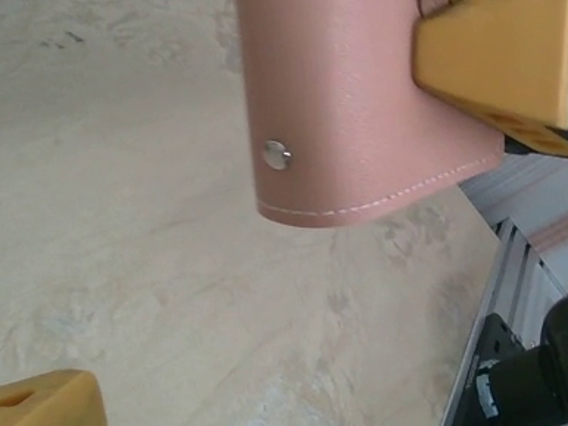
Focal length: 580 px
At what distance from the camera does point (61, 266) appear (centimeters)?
Around 29.9 cm.
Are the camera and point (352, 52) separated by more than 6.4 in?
No
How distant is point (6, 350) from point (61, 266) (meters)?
Approximately 0.049 m.
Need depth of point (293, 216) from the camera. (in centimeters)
12.9 cm or so.
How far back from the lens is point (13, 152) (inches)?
I'd say 12.3 in.
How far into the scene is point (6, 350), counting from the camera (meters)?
The camera is 0.263 m from point (6, 350).
